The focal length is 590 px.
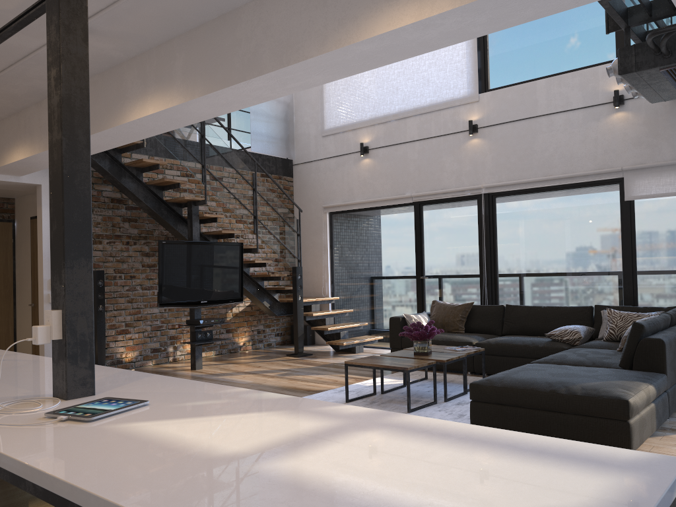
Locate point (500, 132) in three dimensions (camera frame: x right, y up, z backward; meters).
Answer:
(1.99, 1.59, -7.17)

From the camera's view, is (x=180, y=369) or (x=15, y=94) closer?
(x=15, y=94)

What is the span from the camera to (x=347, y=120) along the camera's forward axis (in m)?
8.70

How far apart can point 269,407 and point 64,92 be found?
4.05 ft

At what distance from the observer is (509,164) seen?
279 inches

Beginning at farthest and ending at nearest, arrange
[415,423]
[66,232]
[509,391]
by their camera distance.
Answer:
[509,391]
[66,232]
[415,423]

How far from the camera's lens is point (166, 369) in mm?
7040

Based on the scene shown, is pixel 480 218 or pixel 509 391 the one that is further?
pixel 480 218

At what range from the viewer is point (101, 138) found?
4647mm

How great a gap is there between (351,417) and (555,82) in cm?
623

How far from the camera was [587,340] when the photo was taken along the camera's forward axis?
19.1 ft

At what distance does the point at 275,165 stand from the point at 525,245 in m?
4.06

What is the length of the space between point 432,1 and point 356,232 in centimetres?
616

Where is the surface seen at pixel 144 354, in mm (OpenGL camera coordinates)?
(-2415, -1151, -7295)

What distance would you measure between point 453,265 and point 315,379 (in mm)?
2633

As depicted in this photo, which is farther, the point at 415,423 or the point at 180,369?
the point at 180,369

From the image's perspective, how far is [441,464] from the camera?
1.18 meters

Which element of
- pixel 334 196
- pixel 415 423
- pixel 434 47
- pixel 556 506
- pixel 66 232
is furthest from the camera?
pixel 334 196

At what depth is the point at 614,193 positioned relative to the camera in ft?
21.0

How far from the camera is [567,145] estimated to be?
21.8ft

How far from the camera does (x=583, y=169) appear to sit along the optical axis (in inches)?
257

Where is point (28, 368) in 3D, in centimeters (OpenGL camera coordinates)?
(-140, -48, -265)

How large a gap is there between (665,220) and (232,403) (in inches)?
227
